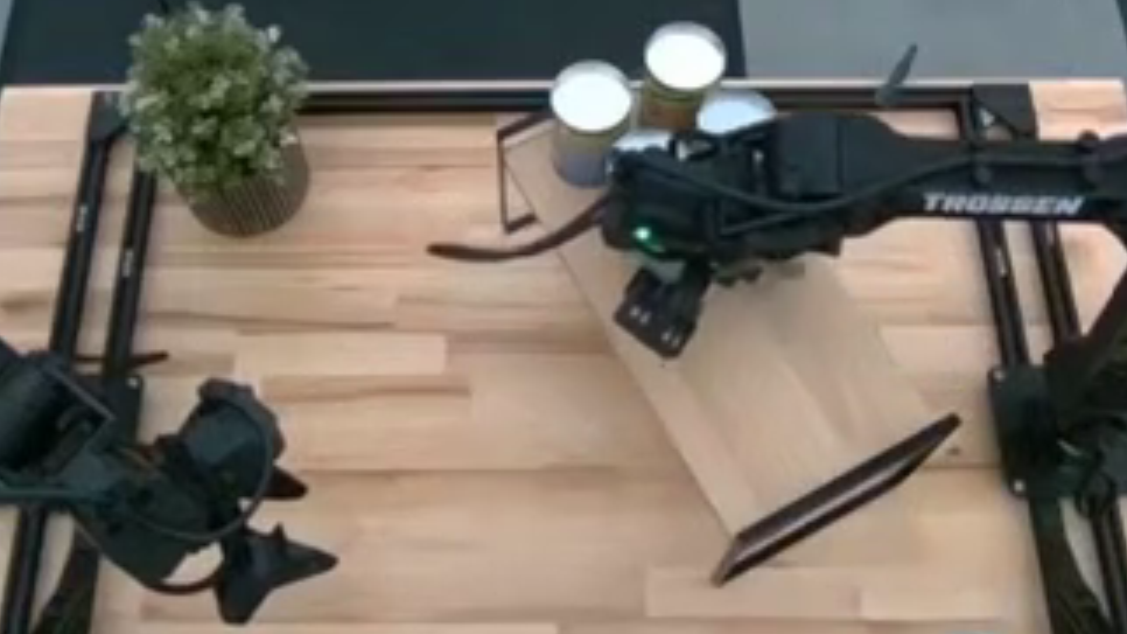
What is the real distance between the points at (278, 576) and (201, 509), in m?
0.076
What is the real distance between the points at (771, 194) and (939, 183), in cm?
9.7
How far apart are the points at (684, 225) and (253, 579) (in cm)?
35.6
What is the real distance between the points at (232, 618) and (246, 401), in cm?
14.2
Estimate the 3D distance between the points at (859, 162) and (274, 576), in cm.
44.9
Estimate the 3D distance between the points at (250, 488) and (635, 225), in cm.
37.3
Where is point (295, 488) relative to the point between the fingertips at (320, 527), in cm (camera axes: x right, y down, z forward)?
-2.3, -2.5, 2.0
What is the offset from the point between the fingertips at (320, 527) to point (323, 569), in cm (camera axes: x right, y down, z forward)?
1.1, 2.1, -3.9
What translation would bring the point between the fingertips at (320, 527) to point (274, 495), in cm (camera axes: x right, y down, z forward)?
-3.8, -2.1, 1.6
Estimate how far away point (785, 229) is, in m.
0.668
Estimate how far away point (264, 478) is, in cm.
85.2
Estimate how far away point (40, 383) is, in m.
0.675
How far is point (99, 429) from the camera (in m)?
0.683
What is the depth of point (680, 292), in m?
0.821
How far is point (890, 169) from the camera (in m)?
0.654
